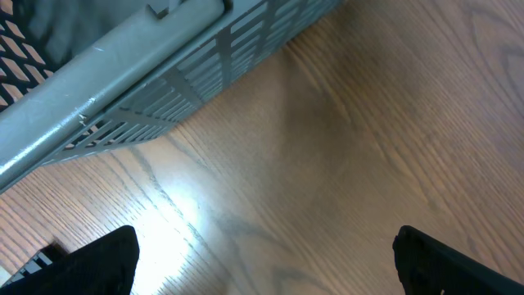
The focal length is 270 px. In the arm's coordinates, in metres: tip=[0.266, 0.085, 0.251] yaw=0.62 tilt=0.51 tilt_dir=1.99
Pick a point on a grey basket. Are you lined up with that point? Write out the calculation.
Grey basket: pixel (135, 79)
Going straight down, the gripper lands at: (240, 181)
Offset right in the image ≈ -0.041 m
Offset up in the image ≈ 0.054 m
Image right, in the arm's axes = (cos(yaw), sin(yaw)) = (cos(0.62), sin(0.62)) = (0.814, 0.581)
Image up, in the arm's axes = (-sin(yaw), cos(yaw)) = (-0.581, 0.814)
Move = offset right × image right + offset up × image up = -0.041 × (0.814, 0.581) + 0.054 × (-0.581, 0.814) = (-0.065, 0.020) m
Goal = tip + move = (0.266, 0.085) + (-0.065, 0.020) = (0.201, 0.105) m
Length of the move = √((-0.065)² + 0.020²) = 0.068 m
Lined up (within 0.02 m)? 0.068 ≥ 0.02, so no
